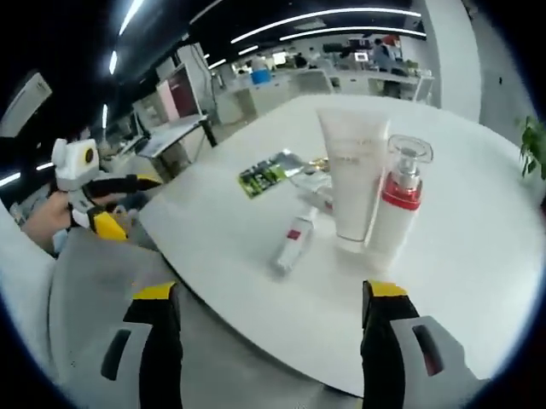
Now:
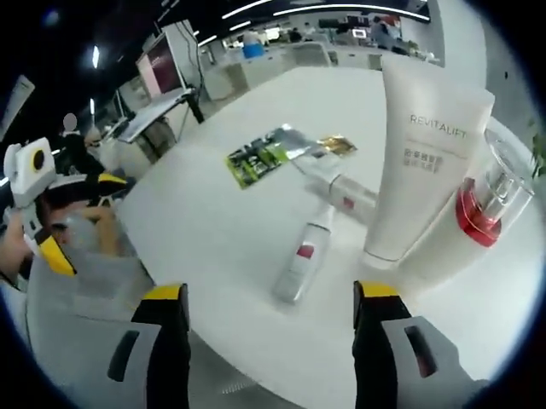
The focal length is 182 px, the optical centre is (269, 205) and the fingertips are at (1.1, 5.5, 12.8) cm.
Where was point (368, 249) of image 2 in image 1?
[339, 232]
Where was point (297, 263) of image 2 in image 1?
[287, 244]
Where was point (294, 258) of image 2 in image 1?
[285, 241]
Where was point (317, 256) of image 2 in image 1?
[302, 238]
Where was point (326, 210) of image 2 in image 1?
[311, 210]
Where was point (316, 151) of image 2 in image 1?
[308, 170]
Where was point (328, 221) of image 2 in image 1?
[311, 216]
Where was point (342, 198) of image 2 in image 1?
[324, 202]
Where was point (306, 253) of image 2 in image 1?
[293, 236]
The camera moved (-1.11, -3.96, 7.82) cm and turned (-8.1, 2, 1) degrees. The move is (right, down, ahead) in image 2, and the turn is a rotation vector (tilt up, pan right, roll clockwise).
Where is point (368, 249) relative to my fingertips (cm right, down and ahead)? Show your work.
In image 1: (339, 232)
Lens distortion: too large to triangulate
Estimated depth ≈ 14.3 cm
Right of the camera ≈ 9.0 cm
Down from the camera ≈ 3.9 cm
From the fingertips = (right, down, depth) − fingertips = (9.0, 3.9, 14.3) − (1.1, 5.5, 12.8) = (7.9, -1.6, 1.5) cm
Between the fingers? no
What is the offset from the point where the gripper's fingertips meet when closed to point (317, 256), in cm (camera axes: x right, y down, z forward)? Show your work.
In image 1: (302, 238)
Lens distortion: small
With the camera's turn undone = (302, 238) rotated by (8.1, -2, -1) degrees = (295, 211)
Disparity in y = 211 − 256 = -45 px
Pixels from centre = 211 − 205 = 6 px
Depth = (focal length × move down − pixels from centre × move ahead) ÷ disparity = (182 × (-3.96) − 6 × 7.82) ÷ (-45) = (-720.72 − 46.92) ÷ (-45) = -767.64 ÷ (-45) = 17.1 cm
Right of the camera ≈ 4.8 cm
Down from the camera ≈ 5.0 cm
From the fingertips = (right, down, depth) − fingertips = (4.8, 5.0, 17.1) − (1.1, 5.5, 12.8) = (3.7, -0.5, 4.3) cm
Between the fingers? no
